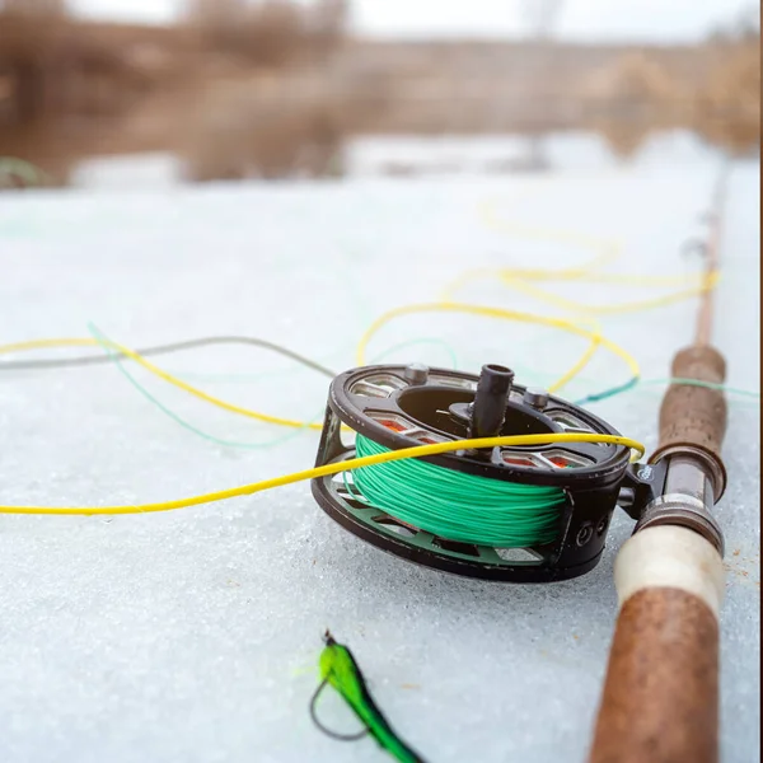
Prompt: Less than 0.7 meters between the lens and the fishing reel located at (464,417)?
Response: yes

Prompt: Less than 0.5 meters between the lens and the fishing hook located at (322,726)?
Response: yes

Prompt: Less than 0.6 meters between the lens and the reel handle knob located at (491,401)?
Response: yes

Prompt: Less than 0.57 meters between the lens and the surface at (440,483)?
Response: yes

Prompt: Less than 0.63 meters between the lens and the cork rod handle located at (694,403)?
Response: yes

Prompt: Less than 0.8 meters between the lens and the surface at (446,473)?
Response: yes

